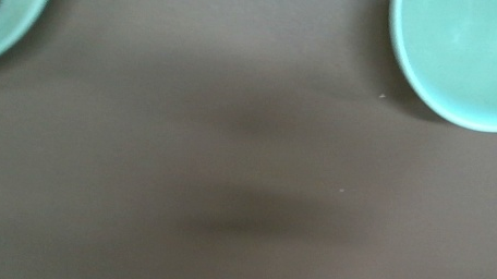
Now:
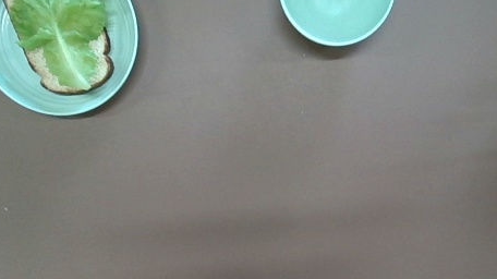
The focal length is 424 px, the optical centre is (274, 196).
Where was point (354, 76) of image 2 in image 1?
[447, 163]
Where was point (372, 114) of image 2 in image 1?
[446, 230]
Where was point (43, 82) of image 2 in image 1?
out of view
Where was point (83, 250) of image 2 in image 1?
out of view
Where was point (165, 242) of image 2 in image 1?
out of view
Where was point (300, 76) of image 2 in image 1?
[359, 134]
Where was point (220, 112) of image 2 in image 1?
[198, 150]
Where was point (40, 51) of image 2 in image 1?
out of view
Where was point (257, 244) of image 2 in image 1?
out of view
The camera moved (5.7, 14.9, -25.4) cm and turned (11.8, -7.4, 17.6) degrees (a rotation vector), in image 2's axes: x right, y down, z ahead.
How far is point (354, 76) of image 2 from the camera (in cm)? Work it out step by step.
Match in image 1: (447, 163)
Lens distortion: small
Without the rotation = (447, 163) rotated by (-11.8, 7.4, -17.6) degrees = (506, 188)
Disparity in x = 506 - 354 = 152 px
Pixels from centre = 506 - 274 = 232 px
Depth = (focal length * move right - pixels from centre * move ahead) / disparity = (424 * 5.7 - 232 * (-25.4)) / 152 = (2416.8 - (-5892.8)) / 152 = 8309.6 / 152 = 54.7 cm
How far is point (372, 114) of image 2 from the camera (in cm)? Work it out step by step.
Match in image 1: (446, 230)
Lens distortion: small
Without the rotation = (446, 230) rotated by (-11.8, 7.4, -17.6) degrees = (535, 256)
Disparity in x = 535 - 372 = 163 px
Pixels from centre = 535 - 274 = 261 px
Depth = (focal length * move right - pixels from centre * move ahead) / disparity = (424 * 5.7 - 261 * (-25.4)) / 163 = (2416.8 - (-6629.4)) / 163 = 9046.2 / 163 = 55.5 cm
